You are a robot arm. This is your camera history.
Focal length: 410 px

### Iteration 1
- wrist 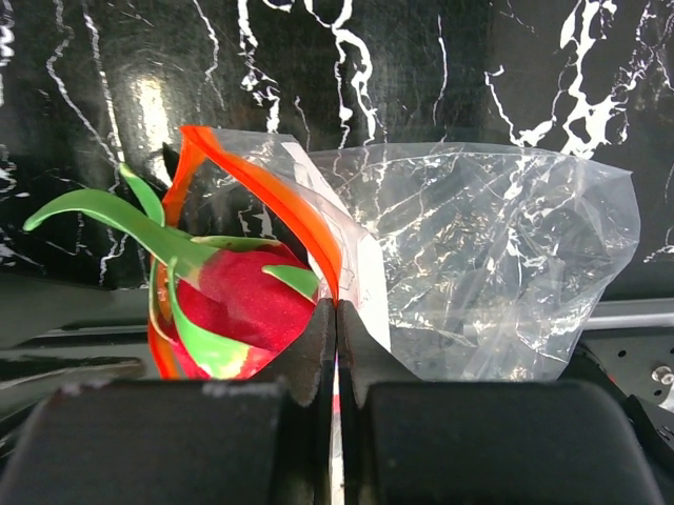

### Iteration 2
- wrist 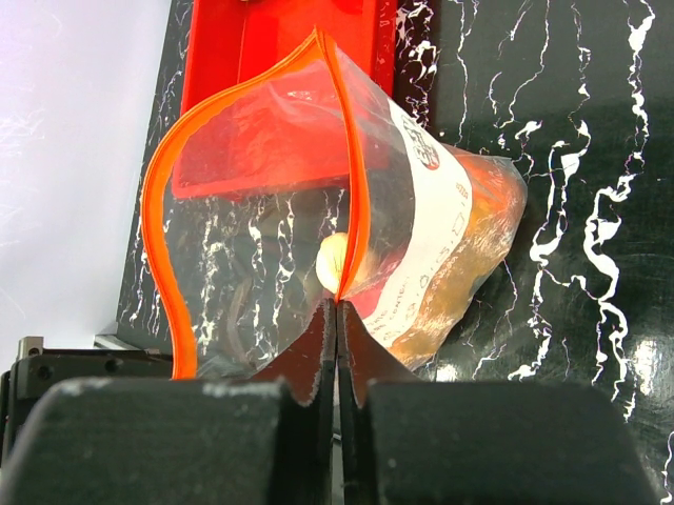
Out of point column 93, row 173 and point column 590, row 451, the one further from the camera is point column 93, row 173.
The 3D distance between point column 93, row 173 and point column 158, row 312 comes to 0.275 metres.
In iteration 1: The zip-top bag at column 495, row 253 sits 0.268 metres from the camera.
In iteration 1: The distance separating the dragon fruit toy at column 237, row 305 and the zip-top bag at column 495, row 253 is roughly 0.168 metres.
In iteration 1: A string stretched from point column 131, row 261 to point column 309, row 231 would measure 0.153 metres.
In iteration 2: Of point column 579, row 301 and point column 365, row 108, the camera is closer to point column 365, row 108.
